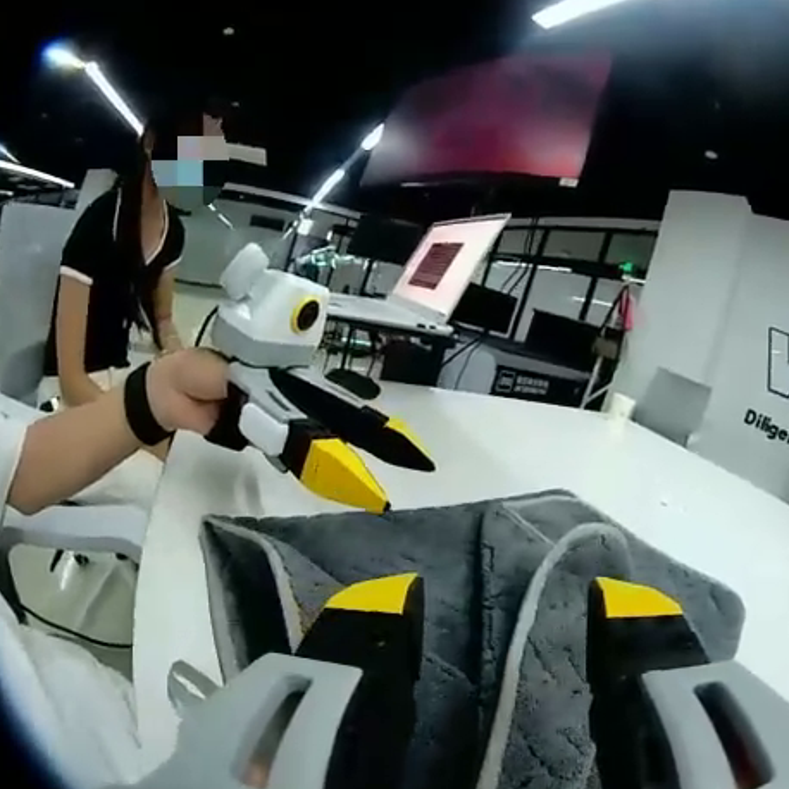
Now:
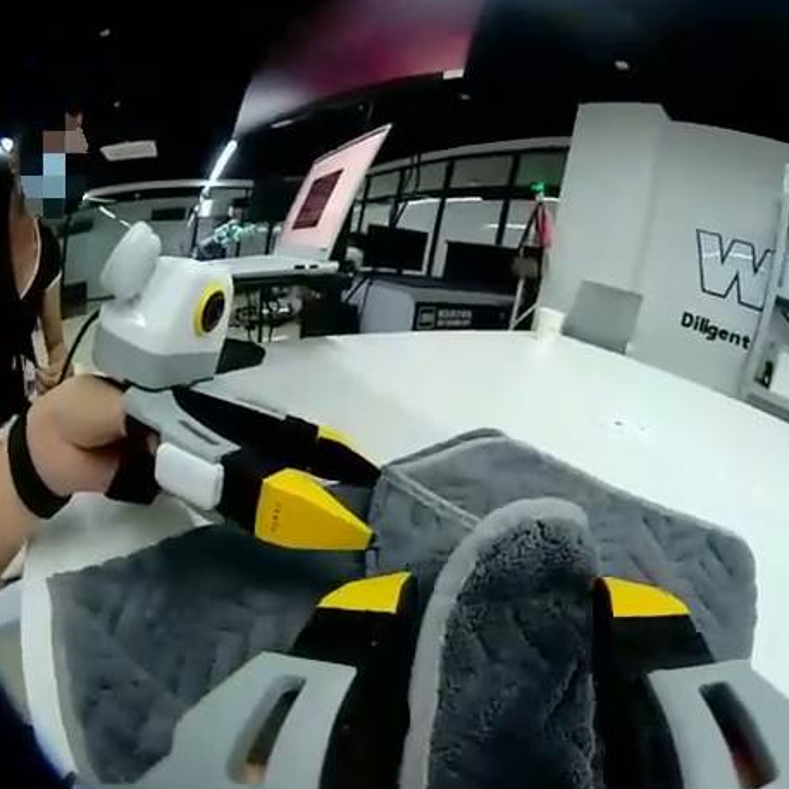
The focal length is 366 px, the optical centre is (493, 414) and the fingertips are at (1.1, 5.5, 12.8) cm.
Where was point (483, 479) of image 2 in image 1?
[557, 523]
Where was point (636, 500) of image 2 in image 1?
[667, 557]
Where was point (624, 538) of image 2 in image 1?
[649, 579]
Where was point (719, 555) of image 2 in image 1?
[717, 602]
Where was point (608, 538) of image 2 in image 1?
[641, 576]
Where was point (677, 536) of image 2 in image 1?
[689, 585]
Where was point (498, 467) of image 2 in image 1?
[572, 518]
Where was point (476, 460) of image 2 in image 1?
[555, 510]
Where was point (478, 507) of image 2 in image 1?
[552, 537]
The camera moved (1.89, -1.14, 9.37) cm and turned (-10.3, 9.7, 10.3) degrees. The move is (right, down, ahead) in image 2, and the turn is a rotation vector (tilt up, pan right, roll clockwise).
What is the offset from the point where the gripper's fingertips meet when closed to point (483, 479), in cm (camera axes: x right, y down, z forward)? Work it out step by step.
Match in image 1: (557, 523)
Lens distortion: too large to triangulate
Depth by eye ≈ 24.6 cm
Right of the camera = (x - centre x) × depth / focal length = (483 - 493) × 24.6 / 366 = -0.7 cm
Down from the camera = (y - centre y) × depth / focal length = (479 - 414) × 24.6 / 366 = 4.4 cm
From the fingertips = (right, down, depth) - fingertips = (-0.7, 4.4, 24.6) - (1.1, 5.5, 12.8) = (-1.8, -1.1, 11.8) cm
Between the fingers? no
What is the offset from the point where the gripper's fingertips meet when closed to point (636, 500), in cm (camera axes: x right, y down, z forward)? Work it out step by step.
Match in image 1: (667, 557)
Lens distortion: too large to triangulate
Depth by eye ≈ 24.4 cm
Right of the camera ≈ 10.3 cm
Down from the camera ≈ 6.2 cm
From the fingertips = (right, down, depth) - fingertips = (10.3, 6.2, 24.4) - (1.1, 5.5, 12.8) = (9.2, 0.7, 11.6) cm
Between the fingers? no
